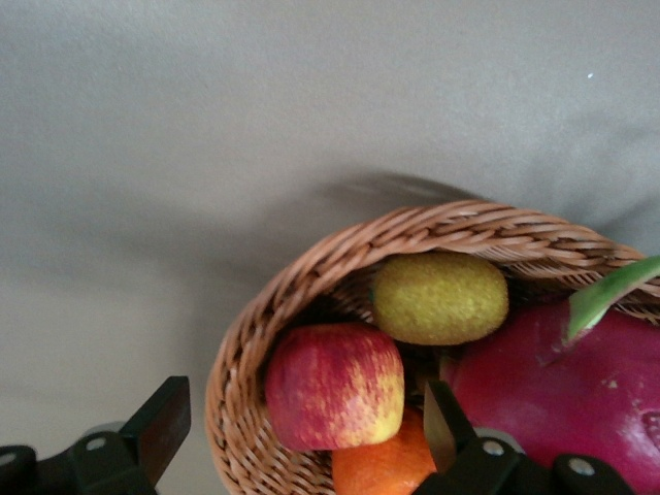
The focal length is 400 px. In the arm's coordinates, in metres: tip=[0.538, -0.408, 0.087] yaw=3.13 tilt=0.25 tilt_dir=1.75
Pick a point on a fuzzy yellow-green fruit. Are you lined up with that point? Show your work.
Fuzzy yellow-green fruit: at (438, 298)
Going straight down, the gripper lands at: (308, 376)
Error right in the image ≈ 0.060 m
Error up in the image ≈ 0.034 m
Image right, in the arm's axes = (cos(yaw), sin(yaw)) = (cos(3.13), sin(3.13)) = (-1.000, 0.012)
Image up, in the arm's axes = (-sin(yaw), cos(yaw)) = (-0.012, -1.000)
Move = error right × image right + error up × image up = 0.060 × (-1.000, 0.012) + 0.034 × (-0.012, -1.000) = (-0.060, -0.033) m
Target = tip + move = (0.538, -0.408) + (-0.060, -0.033) = (0.478, -0.441) m
Length of the move = √((-0.060)² + (-0.033)²) = 0.068 m
Lined up (within 0.02 m)? 0.068 ≥ 0.02, so no
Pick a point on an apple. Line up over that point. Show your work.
Apple: at (333, 384)
Going straight down, the gripper lands at: (308, 376)
Error right in the image ≈ 0.012 m
Error up in the image ≈ -0.002 m
Image right, in the arm's axes = (cos(yaw), sin(yaw)) = (cos(3.13), sin(3.13)) = (-1.000, 0.012)
Image up, in the arm's axes = (-sin(yaw), cos(yaw)) = (-0.012, -1.000)
Move = error right × image right + error up × image up = 0.012 × (-1.000, 0.012) + (-0.002) × (-0.012, -1.000) = (-0.012, 0.002) m
Target = tip + move = (0.538, -0.408) + (-0.012, 0.002) = (0.526, -0.406) m
Length of the move = √((-0.012)² + 0.002²) = 0.012 m
Lined up before moving (within 0.02 m)? 0.012 < 0.02, so yes
